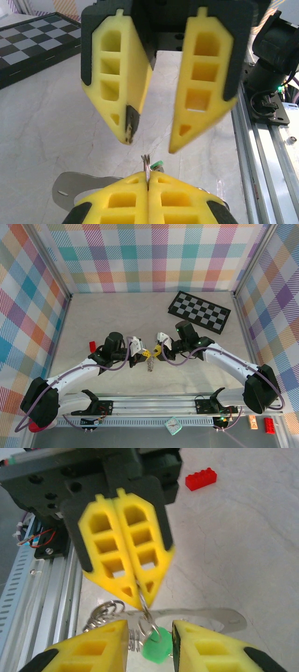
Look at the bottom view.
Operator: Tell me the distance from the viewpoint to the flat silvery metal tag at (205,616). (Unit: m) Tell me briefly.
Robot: Its depth is about 0.261 metres.
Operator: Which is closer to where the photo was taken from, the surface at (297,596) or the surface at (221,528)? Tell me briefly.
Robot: The surface at (297,596) is closer to the camera.
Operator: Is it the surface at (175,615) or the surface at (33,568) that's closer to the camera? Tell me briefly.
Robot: The surface at (175,615), by the look of it.
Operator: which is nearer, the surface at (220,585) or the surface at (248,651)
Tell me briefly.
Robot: The surface at (248,651), it seems.
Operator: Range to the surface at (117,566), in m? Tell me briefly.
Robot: I'd estimate 0.102 metres.
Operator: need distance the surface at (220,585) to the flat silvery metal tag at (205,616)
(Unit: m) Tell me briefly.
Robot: roughly 0.056 metres
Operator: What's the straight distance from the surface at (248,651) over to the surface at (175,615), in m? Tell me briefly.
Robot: About 0.211 metres, straight-line.
